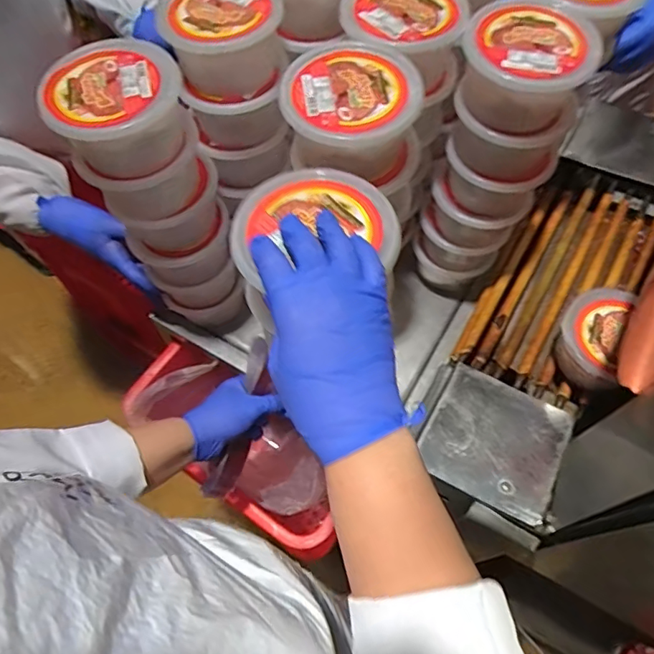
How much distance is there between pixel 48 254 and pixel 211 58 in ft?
1.86

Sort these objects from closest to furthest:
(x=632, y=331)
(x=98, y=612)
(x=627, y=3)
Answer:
(x=98, y=612), (x=632, y=331), (x=627, y=3)

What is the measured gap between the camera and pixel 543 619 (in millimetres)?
1121

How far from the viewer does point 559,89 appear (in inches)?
18.45

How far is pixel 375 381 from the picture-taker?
0.31 meters

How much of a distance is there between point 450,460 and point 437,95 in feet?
1.26

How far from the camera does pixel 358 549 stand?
0.29 m

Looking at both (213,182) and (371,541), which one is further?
(213,182)

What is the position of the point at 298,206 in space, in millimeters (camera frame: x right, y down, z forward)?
(-21, -90, 393)

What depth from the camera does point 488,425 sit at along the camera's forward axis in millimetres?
597

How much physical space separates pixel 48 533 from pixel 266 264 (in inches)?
7.42

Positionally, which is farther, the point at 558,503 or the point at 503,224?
the point at 503,224

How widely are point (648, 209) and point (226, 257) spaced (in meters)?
0.60

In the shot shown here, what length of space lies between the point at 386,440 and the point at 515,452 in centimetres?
33.6

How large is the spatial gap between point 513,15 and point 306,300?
373 millimetres

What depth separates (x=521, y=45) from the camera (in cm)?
47.5

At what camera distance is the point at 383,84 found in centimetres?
44.3

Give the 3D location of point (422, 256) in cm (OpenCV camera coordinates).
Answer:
(13.4, -10.0, 73.9)

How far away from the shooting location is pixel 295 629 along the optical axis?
26.7cm

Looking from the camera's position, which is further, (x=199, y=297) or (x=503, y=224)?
(x=199, y=297)

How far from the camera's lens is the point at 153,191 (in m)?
0.50

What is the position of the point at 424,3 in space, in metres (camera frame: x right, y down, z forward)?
(0.093, -0.306, 0.496)

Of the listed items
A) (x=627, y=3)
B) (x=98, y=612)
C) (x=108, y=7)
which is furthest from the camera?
(x=108, y=7)
